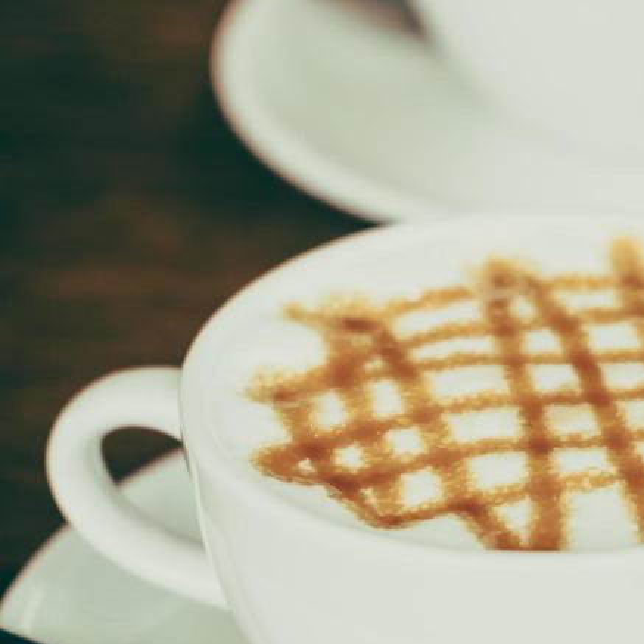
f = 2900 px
Prompt: Between the cup rim located at (610,556) and the cup handle located at (106,495), which is further from where the shot was taken?
Response: cup handle

Prompt: Compute the depth of the coffee drink located at (513,459) in camera coordinates. Report lengths in mm. Just the number.
Response: 398

Prompt: What's the distance to point (257,574) from the camera position, in mm? Just the number.
Response: 391

